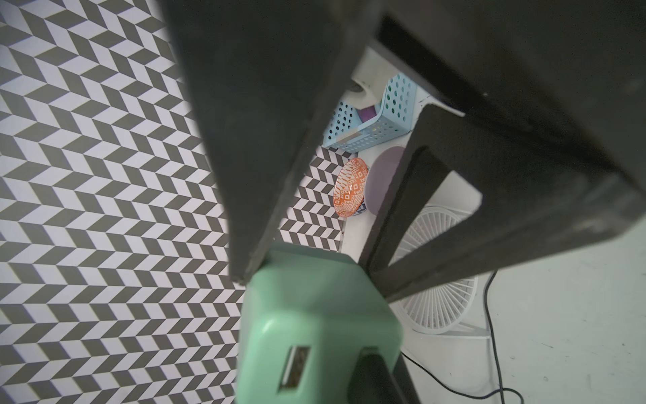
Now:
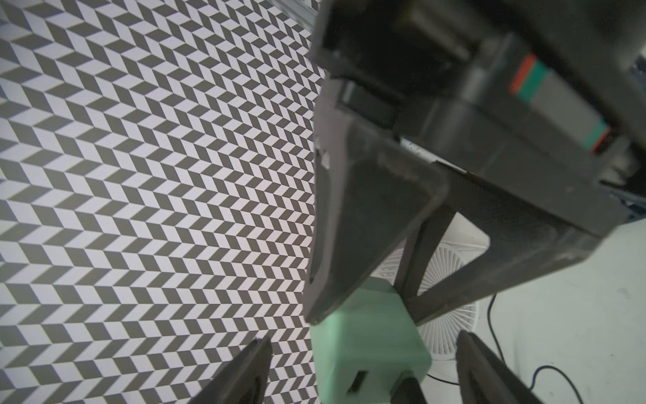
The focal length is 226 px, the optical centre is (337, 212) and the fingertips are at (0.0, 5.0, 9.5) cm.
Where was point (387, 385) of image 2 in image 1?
[342, 371]
